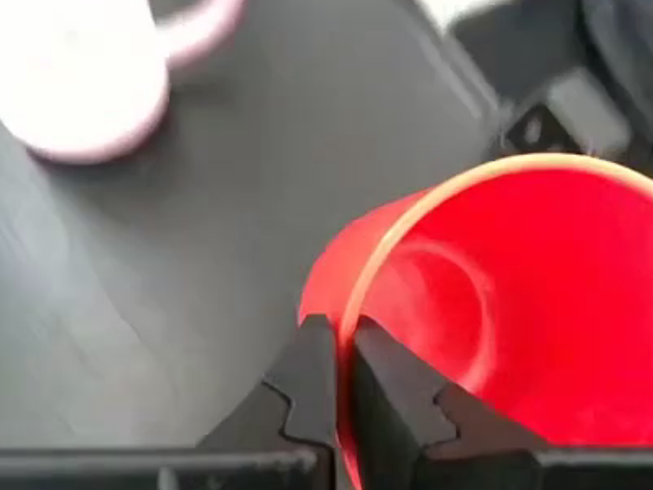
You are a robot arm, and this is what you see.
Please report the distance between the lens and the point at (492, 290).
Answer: 17.0 cm
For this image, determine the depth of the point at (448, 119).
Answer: 31.2 cm
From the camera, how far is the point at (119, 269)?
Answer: 25.3 cm
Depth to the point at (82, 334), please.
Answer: 23.9 cm
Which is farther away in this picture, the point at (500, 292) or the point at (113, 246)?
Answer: The point at (113, 246)
